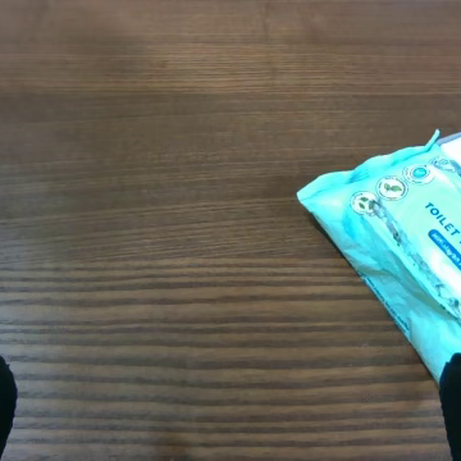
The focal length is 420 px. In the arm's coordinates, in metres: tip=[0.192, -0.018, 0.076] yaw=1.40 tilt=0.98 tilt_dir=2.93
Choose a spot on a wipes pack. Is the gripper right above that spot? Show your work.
Wipes pack: at (441, 254)
Spot straight below the gripper: (213, 419)
Gap right in the image ≈ 0.097 m
Gap up in the image ≈ 0.065 m
Image right, in the arm's axes = (cos(yaw), sin(yaw)) = (cos(1.40), sin(1.40)) = (0.170, 0.985)
Image up, in the arm's axes = (-sin(yaw), cos(yaw)) = (-0.985, 0.170)
Move = gap right * image right + gap up * image up = 0.097 * (0.170, 0.985) + 0.065 * (-0.985, 0.170) = (-0.048, 0.107) m
New position = tip + move = (0.192, -0.018) + (-0.048, 0.107) = (0.144, 0.089) m
Distance to move = sqrt((-0.048)^2 + 0.107^2) = 0.117 m
Lined up (within 0.02 m)? 0.117 >= 0.02, so no
